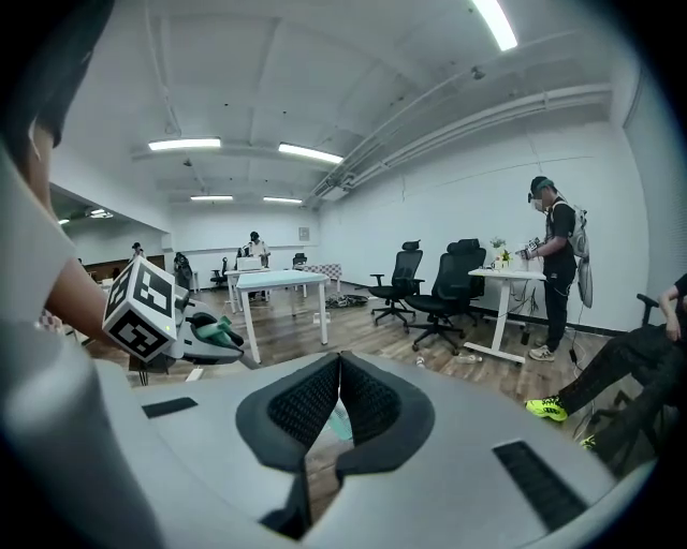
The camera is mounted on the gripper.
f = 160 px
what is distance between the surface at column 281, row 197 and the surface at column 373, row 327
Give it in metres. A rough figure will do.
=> Approx. 4.9 m.
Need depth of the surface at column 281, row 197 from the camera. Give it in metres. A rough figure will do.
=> Approx. 4.9 m.
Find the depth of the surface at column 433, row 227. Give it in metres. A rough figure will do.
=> Approx. 2.7 m.
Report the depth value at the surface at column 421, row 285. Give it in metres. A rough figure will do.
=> Approx. 3.1 m.
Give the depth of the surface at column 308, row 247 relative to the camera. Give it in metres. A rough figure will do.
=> Approx. 6.7 m.
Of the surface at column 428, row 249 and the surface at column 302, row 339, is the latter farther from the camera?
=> Nope.
